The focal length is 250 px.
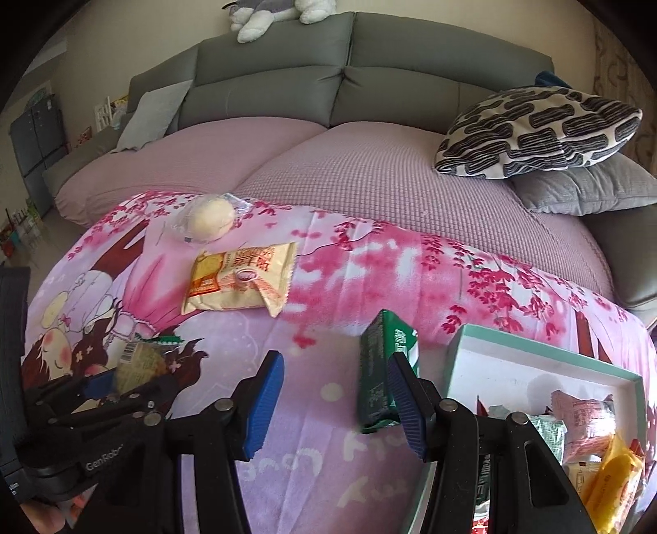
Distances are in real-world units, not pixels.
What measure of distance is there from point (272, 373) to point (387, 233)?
0.707 feet

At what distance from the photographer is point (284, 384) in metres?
0.17

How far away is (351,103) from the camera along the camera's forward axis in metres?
0.66

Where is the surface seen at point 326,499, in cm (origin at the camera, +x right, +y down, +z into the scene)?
(-0.4, 12.8, 11.5)

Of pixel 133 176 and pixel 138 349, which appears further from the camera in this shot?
pixel 133 176

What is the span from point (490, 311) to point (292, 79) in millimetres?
936

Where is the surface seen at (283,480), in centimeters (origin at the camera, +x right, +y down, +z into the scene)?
(-3.1, 11.9, 12.2)

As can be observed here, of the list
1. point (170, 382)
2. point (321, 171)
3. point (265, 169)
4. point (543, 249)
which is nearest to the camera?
point (170, 382)

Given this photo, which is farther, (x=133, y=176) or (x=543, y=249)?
(x=133, y=176)

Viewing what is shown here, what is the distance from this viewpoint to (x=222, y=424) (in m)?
0.07

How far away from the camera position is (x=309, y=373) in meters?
0.17

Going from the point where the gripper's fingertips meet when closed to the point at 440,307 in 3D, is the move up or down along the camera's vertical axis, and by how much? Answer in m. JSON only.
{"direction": "up", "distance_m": 0.022}

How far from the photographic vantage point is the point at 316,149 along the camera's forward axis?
452mm

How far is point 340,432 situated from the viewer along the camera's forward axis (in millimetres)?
145

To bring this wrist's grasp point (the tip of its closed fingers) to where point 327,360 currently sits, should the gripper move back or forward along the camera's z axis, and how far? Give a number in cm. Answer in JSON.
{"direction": "forward", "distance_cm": 5.0}

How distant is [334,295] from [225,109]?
977mm

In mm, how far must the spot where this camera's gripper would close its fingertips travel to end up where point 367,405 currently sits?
41

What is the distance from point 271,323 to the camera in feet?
0.65

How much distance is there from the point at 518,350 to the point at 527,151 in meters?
0.32

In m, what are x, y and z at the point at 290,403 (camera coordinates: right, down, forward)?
(-0.029, 0.077, 0.157)

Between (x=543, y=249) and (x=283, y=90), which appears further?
(x=283, y=90)

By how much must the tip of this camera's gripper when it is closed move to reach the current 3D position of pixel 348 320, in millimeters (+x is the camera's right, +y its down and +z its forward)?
(11, -12, 72)

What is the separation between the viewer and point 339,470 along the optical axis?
0.13 meters

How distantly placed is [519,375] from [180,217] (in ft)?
1.21

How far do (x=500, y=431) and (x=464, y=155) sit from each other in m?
0.42

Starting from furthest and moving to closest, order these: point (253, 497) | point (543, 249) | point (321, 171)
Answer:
point (321, 171), point (543, 249), point (253, 497)

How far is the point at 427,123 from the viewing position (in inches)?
24.01
